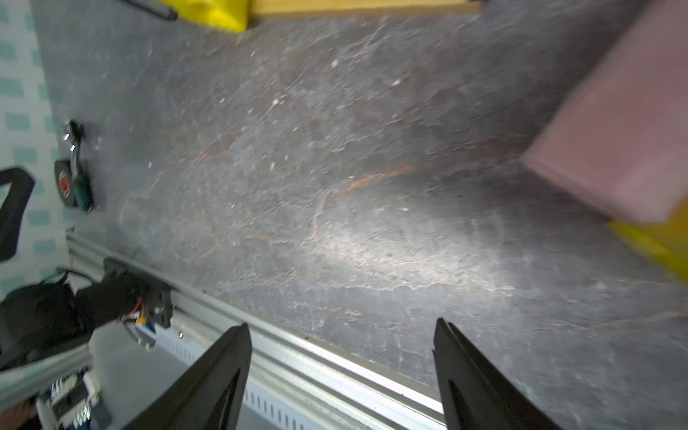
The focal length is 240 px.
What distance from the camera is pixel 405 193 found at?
0.595ft

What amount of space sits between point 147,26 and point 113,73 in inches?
4.33

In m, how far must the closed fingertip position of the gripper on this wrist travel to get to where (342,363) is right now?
0.167

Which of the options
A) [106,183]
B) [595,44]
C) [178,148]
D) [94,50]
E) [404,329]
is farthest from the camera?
[106,183]

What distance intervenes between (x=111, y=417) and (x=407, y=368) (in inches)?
32.48

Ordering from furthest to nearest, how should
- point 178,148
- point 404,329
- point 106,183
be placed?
1. point 106,183
2. point 178,148
3. point 404,329

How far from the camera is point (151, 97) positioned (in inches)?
12.29

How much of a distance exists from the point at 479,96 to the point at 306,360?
0.887ft

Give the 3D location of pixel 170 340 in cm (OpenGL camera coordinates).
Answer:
(-27.3, -20.0, -38.9)

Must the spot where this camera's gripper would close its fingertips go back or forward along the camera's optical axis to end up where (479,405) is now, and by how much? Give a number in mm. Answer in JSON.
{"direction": "back", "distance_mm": 32}

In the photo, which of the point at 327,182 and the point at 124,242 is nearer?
the point at 327,182

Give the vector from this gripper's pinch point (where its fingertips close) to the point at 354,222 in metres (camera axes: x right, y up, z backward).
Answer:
(0.013, 0.039, -0.109)

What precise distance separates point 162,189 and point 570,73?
1.393ft

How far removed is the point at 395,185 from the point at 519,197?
0.255 ft

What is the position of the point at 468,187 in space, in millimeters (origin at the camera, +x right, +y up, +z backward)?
(87, 13, -161)

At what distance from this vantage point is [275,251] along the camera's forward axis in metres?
0.253

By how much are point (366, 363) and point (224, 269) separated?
19.4 cm

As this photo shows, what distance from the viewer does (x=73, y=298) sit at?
1.069ft

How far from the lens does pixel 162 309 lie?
14.52 inches

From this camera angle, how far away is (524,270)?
154 millimetres

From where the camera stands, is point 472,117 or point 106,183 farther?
point 106,183

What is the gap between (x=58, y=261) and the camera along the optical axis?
54.2cm

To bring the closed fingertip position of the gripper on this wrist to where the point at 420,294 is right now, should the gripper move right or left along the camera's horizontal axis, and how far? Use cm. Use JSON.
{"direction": "right", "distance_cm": 6.3}

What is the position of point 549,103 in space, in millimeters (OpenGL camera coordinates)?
(119, 55, -135)

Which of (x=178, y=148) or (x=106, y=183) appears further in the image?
(x=106, y=183)

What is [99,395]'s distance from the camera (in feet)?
2.012

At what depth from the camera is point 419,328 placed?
0.193m
